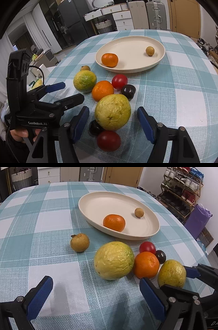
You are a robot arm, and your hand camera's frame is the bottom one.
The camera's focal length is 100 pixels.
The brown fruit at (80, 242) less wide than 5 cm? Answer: yep
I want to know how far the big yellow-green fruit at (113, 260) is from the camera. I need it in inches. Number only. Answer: 5.3
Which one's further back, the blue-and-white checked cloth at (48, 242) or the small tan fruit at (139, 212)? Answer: small tan fruit
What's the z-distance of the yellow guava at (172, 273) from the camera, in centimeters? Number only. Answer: 12.3
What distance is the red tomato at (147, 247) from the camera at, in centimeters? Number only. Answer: 19.5
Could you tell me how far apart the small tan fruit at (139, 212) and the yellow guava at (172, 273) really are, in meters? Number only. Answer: 0.233
